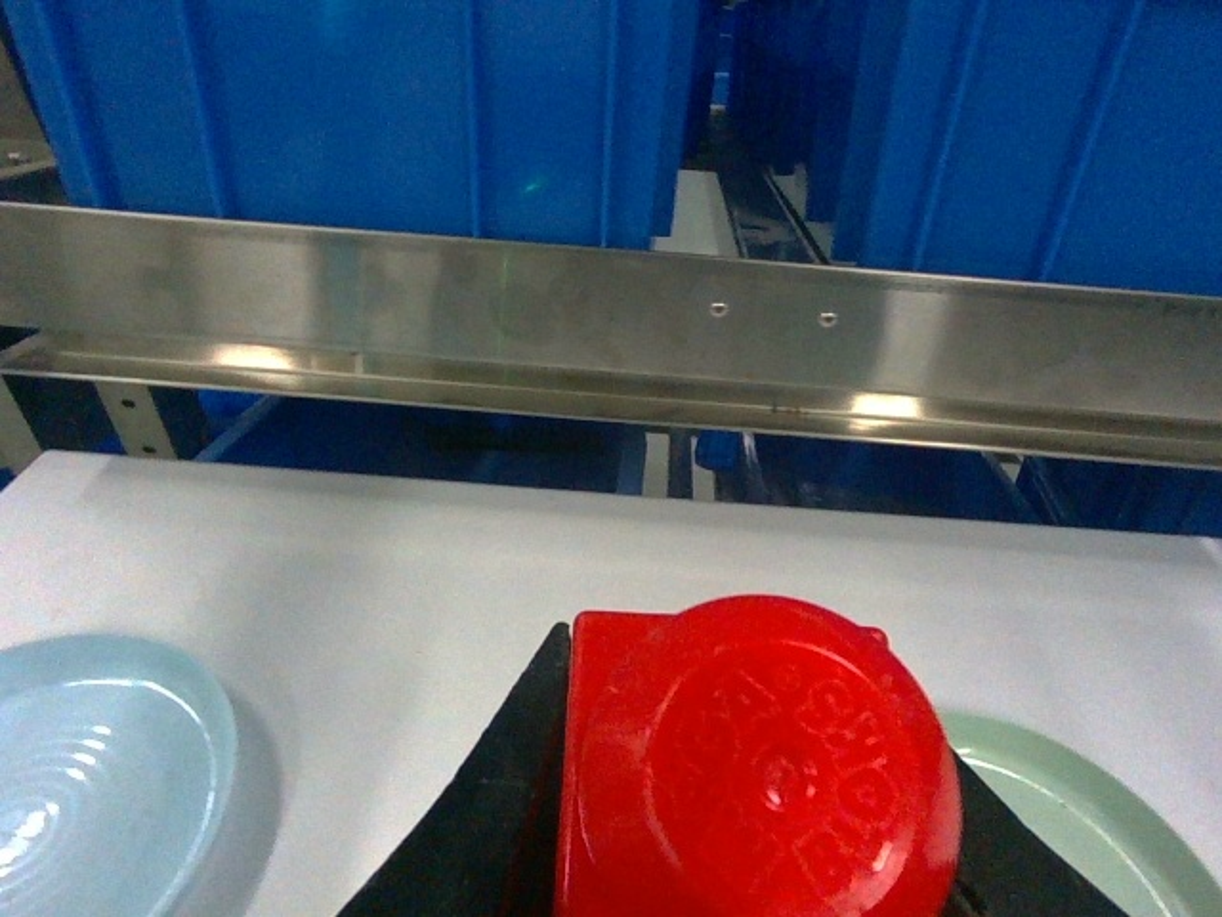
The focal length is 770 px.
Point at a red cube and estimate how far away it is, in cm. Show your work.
Pixel: (755, 774)
Endpoints: (564, 755), (951, 755)
Size in pixels = 951 - 564 = 387 px
Real size: about 3.3 cm
Depth = focal length * real size / size in pixels = 770 * 3.3 / 387 = 6.6 cm
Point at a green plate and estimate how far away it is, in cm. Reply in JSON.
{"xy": [1087, 824], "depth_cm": 34.8}
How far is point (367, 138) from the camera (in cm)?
37.1
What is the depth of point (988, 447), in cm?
43.6
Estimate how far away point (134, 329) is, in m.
0.426
